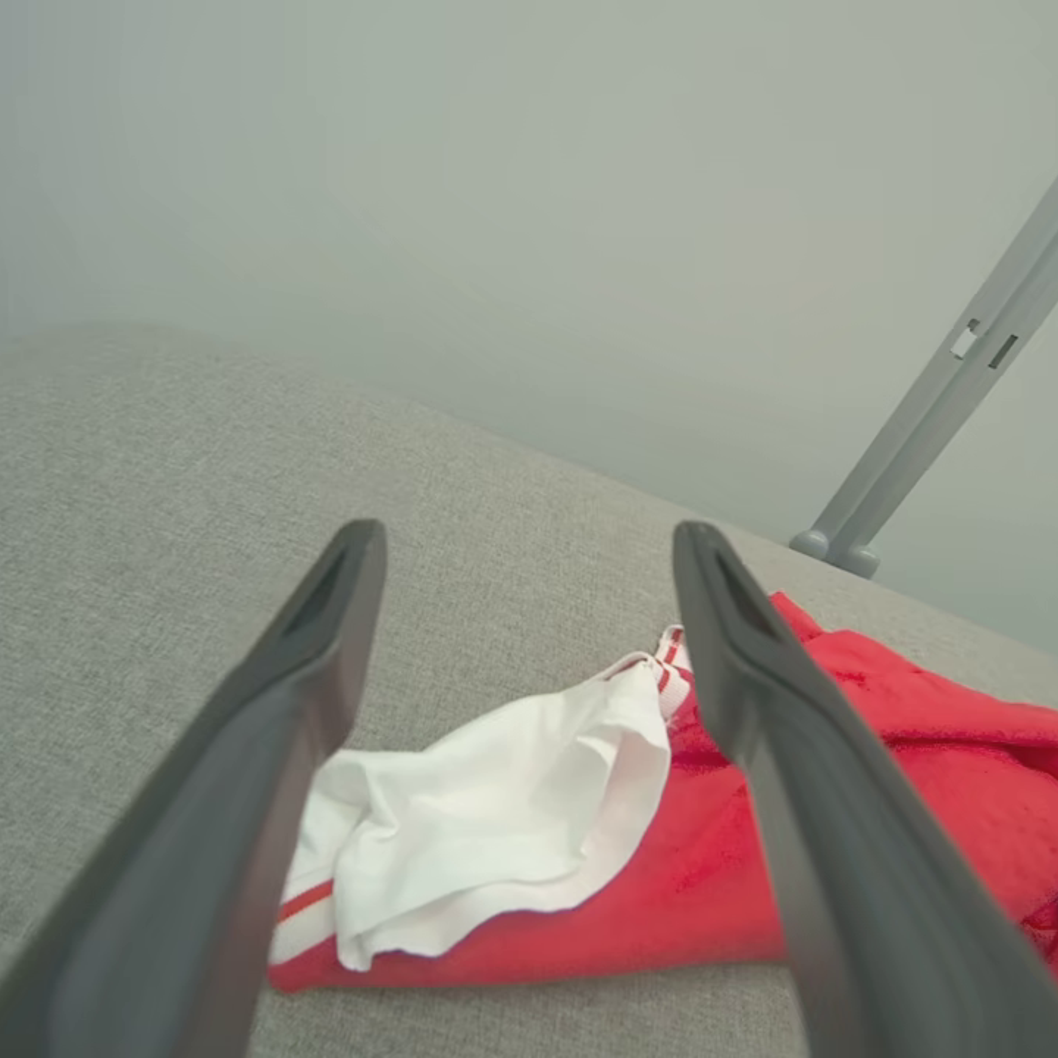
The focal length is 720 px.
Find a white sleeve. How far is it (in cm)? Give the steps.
Position in the image: (507, 800)
Endpoints: (451, 732), (518, 909)
Size in the image = sqrt((518 - 451)^2 + (909 - 732)^2) = 189 px
Real size: about 5.2 cm
Depth = focal length * real size / size in the image = 720 * 5.2 / 189 = 19.8 cm
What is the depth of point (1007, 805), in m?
0.234
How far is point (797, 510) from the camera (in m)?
0.776
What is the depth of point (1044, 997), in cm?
5.1
